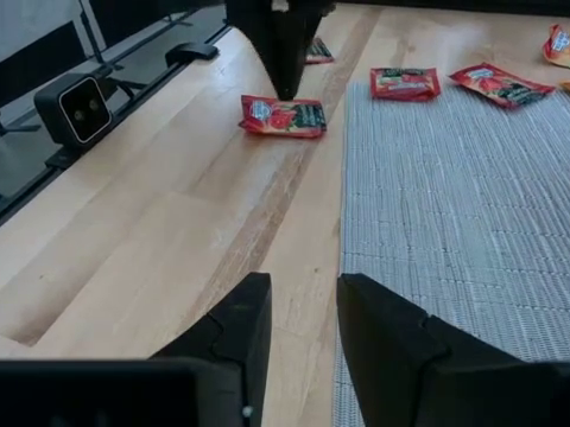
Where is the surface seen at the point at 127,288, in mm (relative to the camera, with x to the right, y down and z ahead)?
(-93, 45, 223)

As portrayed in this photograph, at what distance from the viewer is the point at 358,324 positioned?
8.7cm

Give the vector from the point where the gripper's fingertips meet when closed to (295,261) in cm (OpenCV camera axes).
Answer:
(0.1, 1.0, 12.7)

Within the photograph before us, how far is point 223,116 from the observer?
359 mm

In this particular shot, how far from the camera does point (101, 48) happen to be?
7.971 ft

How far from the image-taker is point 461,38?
47.2cm

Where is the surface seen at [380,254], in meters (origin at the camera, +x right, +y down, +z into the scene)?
(0.058, 0.025, 0.240)

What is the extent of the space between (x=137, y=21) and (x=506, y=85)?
295.7 centimetres

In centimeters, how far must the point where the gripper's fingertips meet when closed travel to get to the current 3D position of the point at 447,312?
13.5

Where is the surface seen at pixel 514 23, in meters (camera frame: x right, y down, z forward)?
(0.290, -0.241, 0.500)

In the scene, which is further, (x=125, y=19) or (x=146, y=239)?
(x=125, y=19)

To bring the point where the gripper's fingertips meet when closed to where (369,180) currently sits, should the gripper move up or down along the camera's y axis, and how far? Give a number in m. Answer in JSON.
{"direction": "up", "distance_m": 0.043}

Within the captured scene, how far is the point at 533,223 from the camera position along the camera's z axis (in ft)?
0.843

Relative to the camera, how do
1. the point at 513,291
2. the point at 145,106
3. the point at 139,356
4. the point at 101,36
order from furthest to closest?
the point at 101,36 > the point at 145,106 > the point at 513,291 > the point at 139,356

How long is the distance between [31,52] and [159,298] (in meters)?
2.369

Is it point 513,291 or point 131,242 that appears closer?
point 513,291

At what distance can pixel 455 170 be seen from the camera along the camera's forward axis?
0.975ft

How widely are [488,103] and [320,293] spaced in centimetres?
26.7

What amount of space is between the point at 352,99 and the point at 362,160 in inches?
3.85

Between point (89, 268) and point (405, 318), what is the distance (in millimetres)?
216

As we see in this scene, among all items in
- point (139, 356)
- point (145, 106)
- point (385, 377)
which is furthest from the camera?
point (145, 106)

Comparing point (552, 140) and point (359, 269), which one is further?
point (552, 140)

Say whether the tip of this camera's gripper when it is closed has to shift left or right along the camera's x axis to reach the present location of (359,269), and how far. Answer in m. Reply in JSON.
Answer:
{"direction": "right", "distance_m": 0.038}

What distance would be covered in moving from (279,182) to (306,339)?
0.128 metres

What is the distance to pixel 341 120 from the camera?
350mm

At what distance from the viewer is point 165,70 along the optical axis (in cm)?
43.3

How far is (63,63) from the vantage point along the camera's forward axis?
2.195 m
